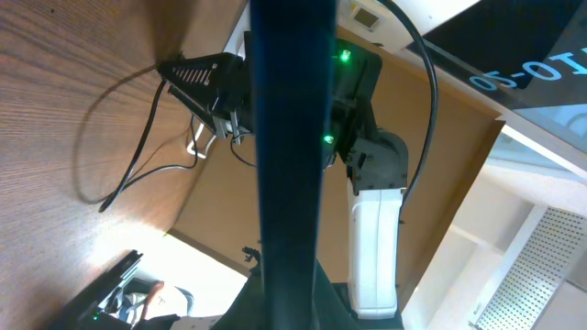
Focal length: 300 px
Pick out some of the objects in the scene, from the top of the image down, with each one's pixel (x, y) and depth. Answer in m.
- black sign: [521, 54], 0.708 m
- black cable: [127, 180], 0.400 m
- brown cardboard panel: [220, 214], 0.974 m
- white perforated panel: [559, 236], 1.919 m

